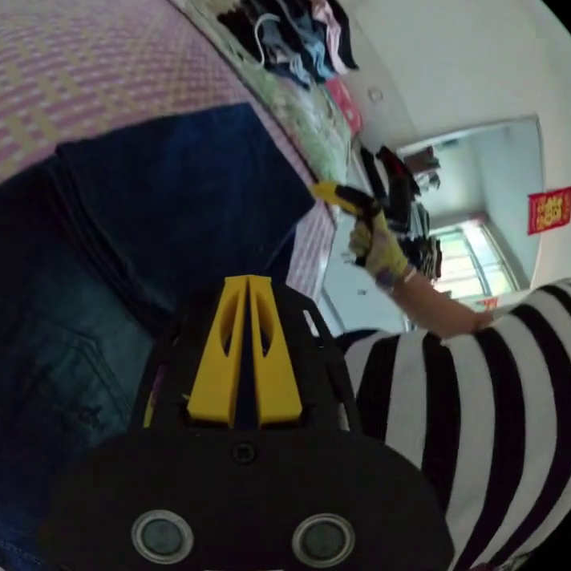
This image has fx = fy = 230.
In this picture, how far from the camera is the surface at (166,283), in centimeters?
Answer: It's 16.0 cm away.
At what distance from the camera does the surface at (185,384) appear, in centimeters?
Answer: About 6.5 cm.
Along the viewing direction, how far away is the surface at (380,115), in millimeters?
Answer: Estimated at 1261 mm.
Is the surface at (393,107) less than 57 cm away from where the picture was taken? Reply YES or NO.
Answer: NO.
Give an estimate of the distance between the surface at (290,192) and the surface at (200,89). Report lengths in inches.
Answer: roughly 8.5 in
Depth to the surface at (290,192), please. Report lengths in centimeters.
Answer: The camera is 32.6 cm from the surface at (290,192).
